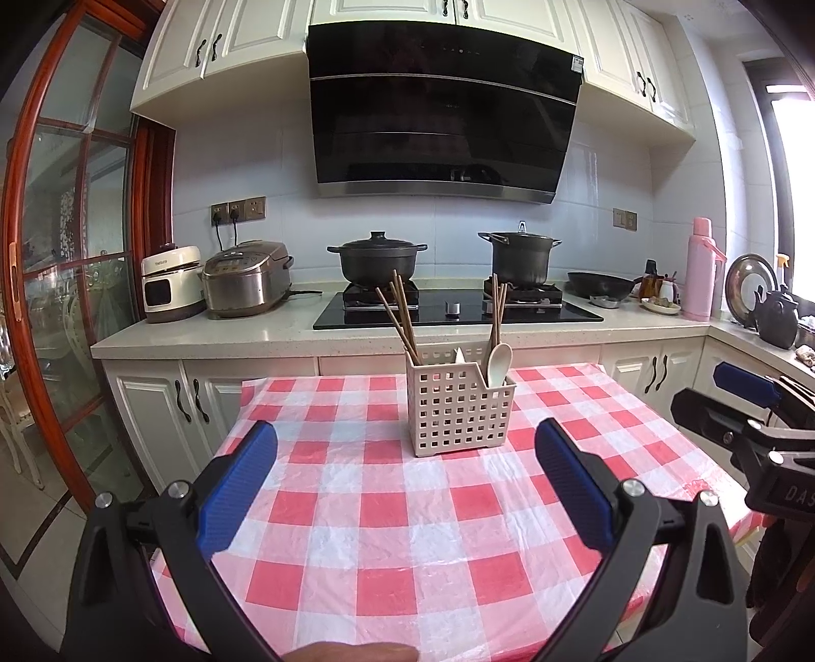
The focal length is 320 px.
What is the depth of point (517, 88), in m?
0.747
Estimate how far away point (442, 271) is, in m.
1.240
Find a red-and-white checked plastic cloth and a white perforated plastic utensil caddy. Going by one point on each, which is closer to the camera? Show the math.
Red-and-white checked plastic cloth: at (387, 515), depth ~ 32.8 cm
White perforated plastic utensil caddy: at (461, 410), depth ~ 41.7 cm
Compare the depths: 32.8 < 41.7
Answer: red-and-white checked plastic cloth
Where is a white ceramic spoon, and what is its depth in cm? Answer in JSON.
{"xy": [498, 364], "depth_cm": 44.0}
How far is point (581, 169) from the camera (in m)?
1.135
